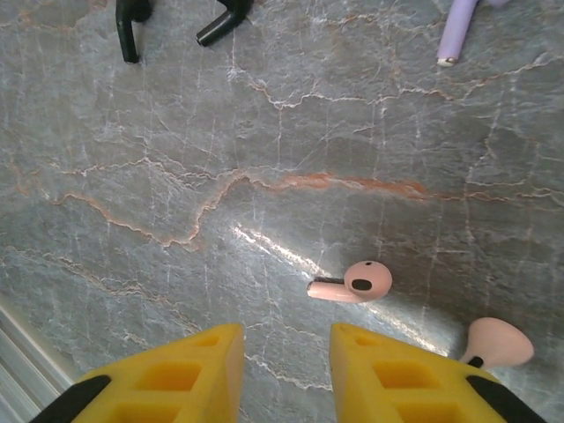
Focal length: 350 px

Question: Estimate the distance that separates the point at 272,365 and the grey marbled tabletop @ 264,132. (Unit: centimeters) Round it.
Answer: Approx. 10 centimetres.

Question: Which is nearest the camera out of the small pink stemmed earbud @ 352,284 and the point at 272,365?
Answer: The small pink stemmed earbud @ 352,284.

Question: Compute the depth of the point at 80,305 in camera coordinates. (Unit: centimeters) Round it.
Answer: Approx. 21 centimetres.

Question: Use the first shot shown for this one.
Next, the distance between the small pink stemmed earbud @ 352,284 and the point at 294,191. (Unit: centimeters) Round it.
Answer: Approx. 4 centimetres.

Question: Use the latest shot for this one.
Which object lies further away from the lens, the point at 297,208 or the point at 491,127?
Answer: The point at 297,208.

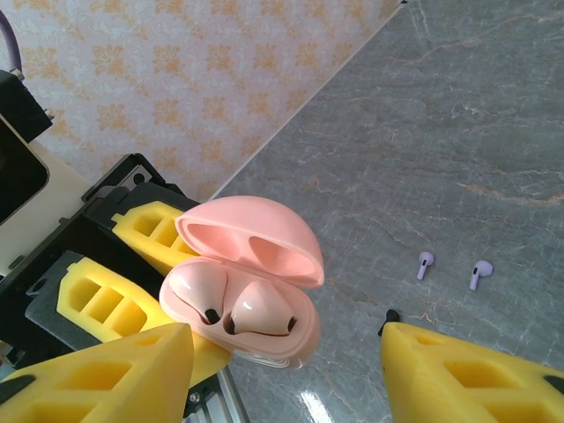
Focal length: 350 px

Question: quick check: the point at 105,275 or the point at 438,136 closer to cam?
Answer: The point at 105,275.

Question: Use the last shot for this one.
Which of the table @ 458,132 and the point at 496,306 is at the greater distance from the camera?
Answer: The table @ 458,132.

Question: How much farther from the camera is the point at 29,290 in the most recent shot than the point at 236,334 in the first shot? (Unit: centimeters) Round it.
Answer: 5 centimetres.

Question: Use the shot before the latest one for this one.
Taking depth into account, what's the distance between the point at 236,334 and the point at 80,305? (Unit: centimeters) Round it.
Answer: Approx. 17 centimetres.

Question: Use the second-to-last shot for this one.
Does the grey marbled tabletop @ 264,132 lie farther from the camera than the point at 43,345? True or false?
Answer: False.

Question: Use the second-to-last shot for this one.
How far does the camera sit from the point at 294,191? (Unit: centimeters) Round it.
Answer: Approx. 13 centimetres.

